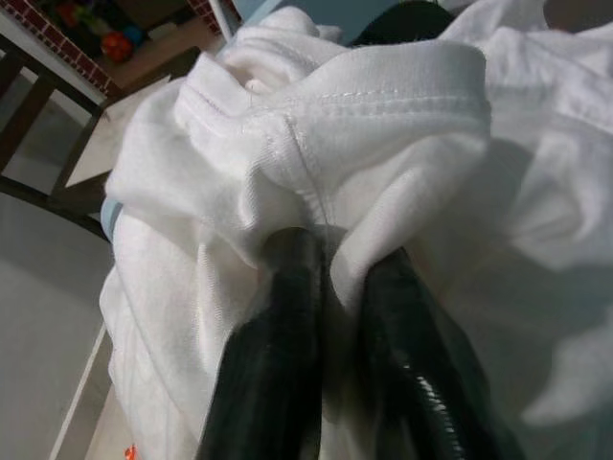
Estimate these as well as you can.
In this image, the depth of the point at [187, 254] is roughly 104 millimetres.
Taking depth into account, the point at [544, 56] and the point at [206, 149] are 143 millimetres apart.
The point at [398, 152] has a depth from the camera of 77 millimetres.
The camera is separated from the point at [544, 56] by 157 millimetres.
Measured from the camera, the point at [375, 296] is 66 millimetres away.
